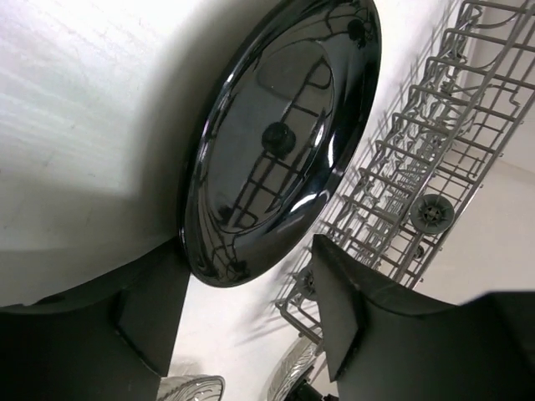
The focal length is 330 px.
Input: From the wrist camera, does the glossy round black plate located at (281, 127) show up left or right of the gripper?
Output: right
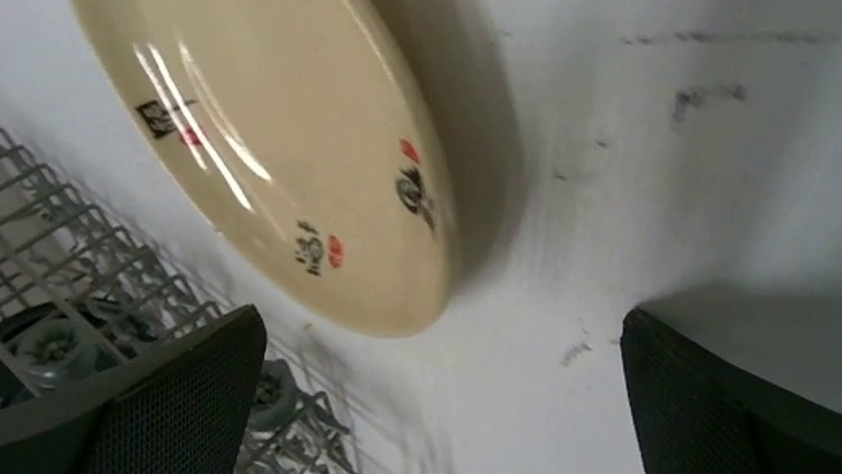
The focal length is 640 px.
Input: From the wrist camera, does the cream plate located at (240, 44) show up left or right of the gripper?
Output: left
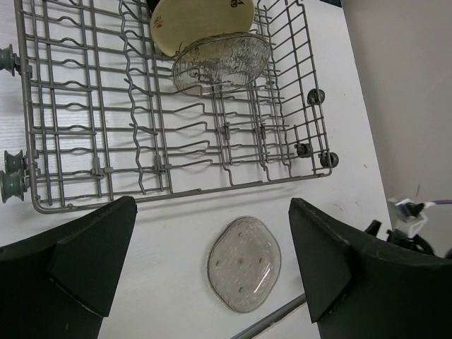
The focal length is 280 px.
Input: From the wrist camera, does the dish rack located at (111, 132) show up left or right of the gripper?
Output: left
